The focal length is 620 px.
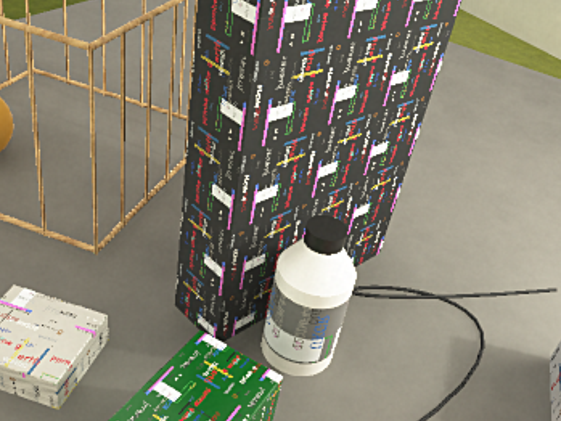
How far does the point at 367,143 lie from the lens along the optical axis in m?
0.501

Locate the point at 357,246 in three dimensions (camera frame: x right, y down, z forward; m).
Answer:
(0.074, 0.035, 0.591)

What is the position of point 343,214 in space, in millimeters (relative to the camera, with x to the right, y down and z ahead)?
(54, 4, 536)

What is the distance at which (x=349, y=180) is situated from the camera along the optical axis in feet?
1.682

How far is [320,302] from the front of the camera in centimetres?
44.4

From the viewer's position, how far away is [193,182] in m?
0.450

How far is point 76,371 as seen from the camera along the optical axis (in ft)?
1.462

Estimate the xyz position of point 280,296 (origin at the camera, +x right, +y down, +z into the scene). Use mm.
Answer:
(0, 64, 458)

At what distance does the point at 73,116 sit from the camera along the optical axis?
763mm

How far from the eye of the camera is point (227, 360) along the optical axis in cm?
39.9

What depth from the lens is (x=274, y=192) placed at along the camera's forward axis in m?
0.445

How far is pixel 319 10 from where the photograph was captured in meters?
0.378
